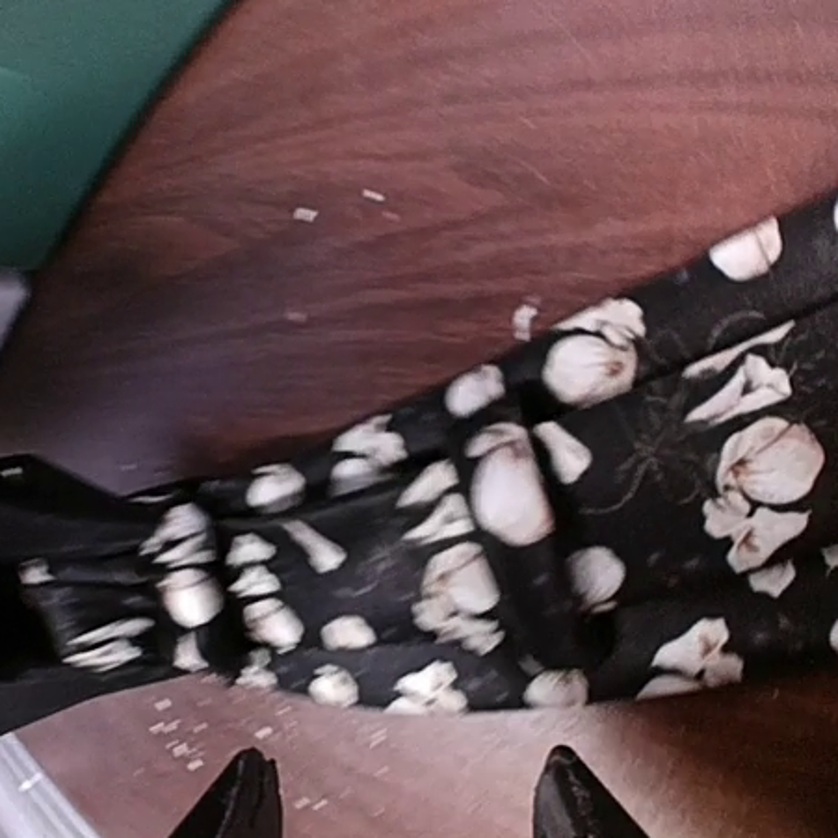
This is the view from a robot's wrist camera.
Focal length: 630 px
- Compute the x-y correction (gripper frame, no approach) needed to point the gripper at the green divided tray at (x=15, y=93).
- Left by 0.123 m / up by 0.127 m
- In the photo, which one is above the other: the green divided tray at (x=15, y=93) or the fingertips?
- The green divided tray at (x=15, y=93)
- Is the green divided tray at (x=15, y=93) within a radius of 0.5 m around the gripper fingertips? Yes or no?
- Yes
